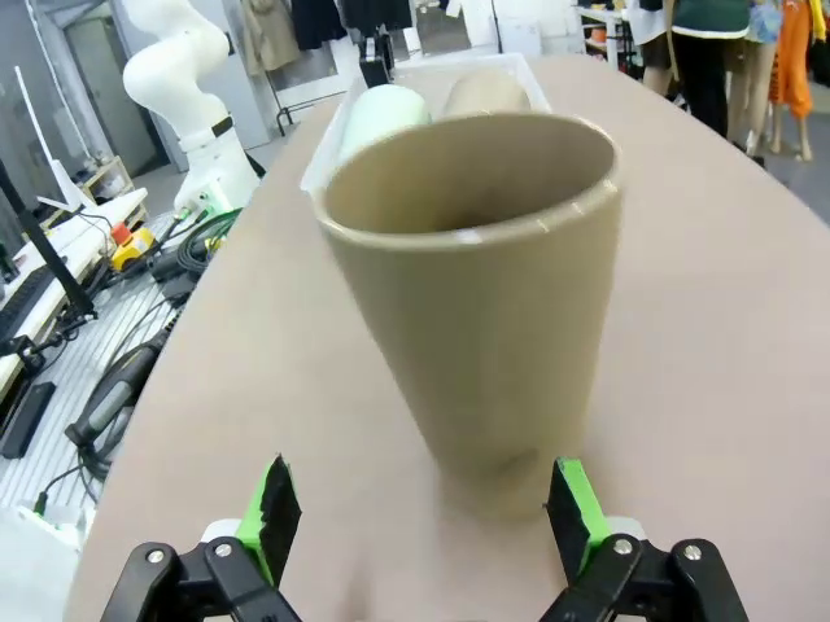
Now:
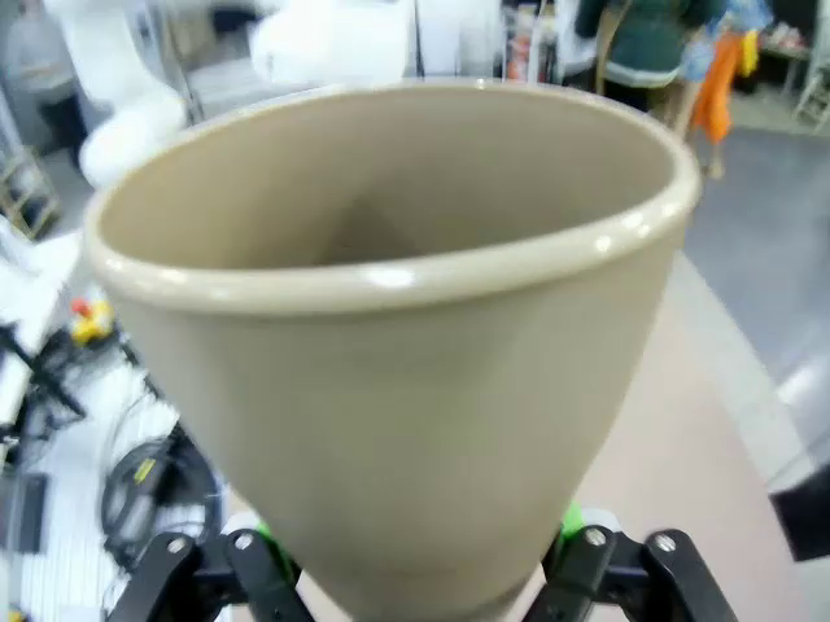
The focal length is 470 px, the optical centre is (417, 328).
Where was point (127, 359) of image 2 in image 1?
[154, 281]
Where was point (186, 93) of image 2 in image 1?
[275, 112]
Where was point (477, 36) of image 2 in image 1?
[559, 43]
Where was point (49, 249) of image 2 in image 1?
[109, 205]
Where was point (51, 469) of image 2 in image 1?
[56, 379]
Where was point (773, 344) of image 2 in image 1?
out of view
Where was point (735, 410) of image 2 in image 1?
out of view
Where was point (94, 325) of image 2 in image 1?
[129, 250]
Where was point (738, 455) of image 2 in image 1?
out of view
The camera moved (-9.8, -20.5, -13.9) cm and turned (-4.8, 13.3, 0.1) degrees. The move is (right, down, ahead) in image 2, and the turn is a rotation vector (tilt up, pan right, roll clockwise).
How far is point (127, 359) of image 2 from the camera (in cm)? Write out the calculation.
In image 1: (154, 281)
Lens distortion: too large to triangulate
Depth ~ 75.3 cm
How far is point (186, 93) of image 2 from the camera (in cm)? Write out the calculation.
In image 1: (275, 112)
Lens distortion: too large to triangulate
Depth ~ 323.5 cm
